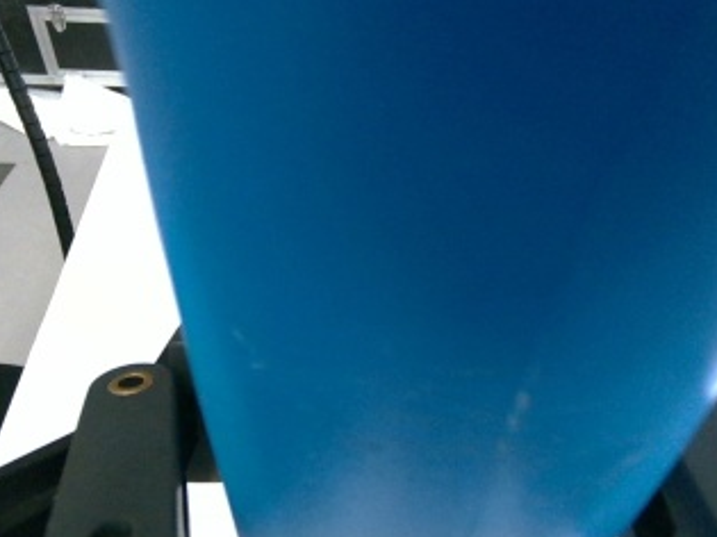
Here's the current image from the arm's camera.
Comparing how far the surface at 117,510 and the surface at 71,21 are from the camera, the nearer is the surface at 117,510.
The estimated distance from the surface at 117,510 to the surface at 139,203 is 298 millimetres.
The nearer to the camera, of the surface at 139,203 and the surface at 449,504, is the surface at 449,504.
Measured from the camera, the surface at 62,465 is 71 millimetres away.
